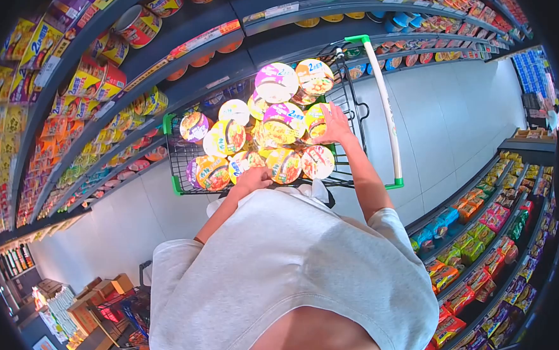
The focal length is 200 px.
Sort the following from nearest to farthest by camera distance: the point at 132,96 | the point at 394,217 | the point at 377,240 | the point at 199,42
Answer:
the point at 377,240 → the point at 394,217 → the point at 199,42 → the point at 132,96

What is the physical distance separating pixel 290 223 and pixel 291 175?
1.266 feet

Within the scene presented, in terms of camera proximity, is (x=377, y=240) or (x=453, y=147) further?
(x=453, y=147)

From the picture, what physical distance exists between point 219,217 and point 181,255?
14.9 centimetres

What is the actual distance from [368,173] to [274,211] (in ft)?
0.78

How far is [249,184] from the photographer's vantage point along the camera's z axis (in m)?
0.56

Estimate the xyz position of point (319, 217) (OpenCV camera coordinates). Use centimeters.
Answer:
(7.4, 7.9, 35.2)

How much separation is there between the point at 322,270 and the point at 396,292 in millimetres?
115

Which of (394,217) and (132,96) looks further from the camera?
(132,96)

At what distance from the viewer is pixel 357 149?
18.83 inches

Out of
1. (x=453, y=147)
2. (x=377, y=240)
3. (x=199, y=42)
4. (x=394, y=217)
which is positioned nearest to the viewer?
(x=377, y=240)

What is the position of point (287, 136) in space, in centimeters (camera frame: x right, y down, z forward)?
(2.5, -12.1, 61.3)

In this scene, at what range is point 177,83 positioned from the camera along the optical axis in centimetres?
74.1

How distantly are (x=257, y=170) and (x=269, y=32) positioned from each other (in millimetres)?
628

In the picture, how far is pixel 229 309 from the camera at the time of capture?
7.23 inches

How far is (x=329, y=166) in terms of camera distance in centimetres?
75.5

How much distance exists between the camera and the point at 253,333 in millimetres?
152

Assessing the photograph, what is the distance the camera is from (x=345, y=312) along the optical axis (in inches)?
6.29

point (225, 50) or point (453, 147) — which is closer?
point (225, 50)

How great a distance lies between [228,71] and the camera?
0.71 metres

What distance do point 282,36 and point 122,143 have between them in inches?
36.61

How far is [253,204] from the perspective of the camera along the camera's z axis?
0.41 m

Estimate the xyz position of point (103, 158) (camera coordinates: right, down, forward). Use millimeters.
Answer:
(-1033, -96, 784)
